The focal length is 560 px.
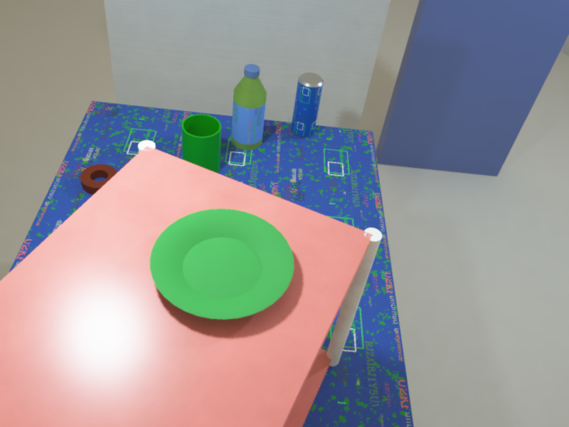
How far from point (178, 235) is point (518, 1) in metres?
1.87

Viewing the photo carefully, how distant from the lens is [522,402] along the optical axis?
70.06 inches

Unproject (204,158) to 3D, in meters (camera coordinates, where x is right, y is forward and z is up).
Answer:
(-0.151, 1.057, 0.104)

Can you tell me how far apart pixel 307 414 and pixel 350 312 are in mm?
163

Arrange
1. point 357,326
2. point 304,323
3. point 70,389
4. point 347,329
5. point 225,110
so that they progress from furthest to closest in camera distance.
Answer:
point 225,110, point 357,326, point 347,329, point 304,323, point 70,389

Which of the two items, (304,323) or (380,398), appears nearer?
(304,323)

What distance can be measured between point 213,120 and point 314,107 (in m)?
0.23

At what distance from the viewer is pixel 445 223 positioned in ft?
7.63

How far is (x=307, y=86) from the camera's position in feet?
3.71

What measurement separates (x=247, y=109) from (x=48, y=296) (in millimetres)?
649

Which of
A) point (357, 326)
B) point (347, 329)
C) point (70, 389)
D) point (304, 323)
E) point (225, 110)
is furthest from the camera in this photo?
point (225, 110)

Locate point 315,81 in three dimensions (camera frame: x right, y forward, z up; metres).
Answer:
(0.063, 1.141, 0.269)

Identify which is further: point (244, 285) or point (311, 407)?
point (311, 407)

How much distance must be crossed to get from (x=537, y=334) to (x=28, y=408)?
1.89 meters

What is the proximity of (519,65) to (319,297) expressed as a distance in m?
1.95

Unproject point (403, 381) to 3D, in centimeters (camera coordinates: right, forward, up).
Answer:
(17.7, 83.1, -24.9)

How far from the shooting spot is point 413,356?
6.082 feet

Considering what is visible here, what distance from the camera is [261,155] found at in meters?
1.17

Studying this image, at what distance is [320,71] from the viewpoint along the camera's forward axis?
55.12 inches

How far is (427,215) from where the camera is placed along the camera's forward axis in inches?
92.46

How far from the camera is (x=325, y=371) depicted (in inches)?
31.87

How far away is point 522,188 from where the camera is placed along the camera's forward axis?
2547 millimetres

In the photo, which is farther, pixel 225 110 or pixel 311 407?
pixel 225 110
